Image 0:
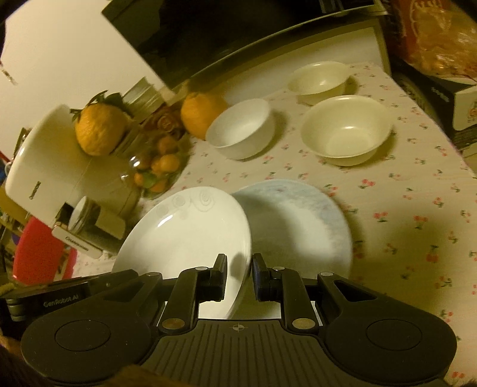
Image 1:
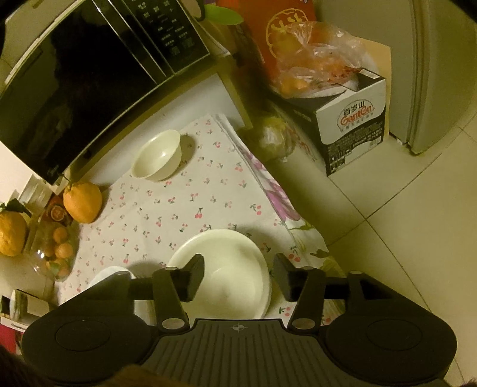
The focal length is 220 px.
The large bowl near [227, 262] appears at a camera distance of twenty-one centimetres.
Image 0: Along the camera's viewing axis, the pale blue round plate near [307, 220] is twenty-two centimetres out.
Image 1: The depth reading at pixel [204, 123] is forty-two centimetres.
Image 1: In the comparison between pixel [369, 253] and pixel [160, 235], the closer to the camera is pixel [160, 235].
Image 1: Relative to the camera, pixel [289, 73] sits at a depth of forty-five centimetres.
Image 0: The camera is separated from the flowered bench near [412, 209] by seventeen centimetres.
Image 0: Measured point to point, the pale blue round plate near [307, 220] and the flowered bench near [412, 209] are eleven centimetres apart.
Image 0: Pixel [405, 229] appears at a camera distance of seventeen centimetres.
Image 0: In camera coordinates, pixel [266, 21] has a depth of twenty-seven centimetres.
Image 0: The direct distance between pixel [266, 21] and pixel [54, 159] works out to forty-four centimetres.
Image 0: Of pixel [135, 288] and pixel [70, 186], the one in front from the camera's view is pixel [135, 288].
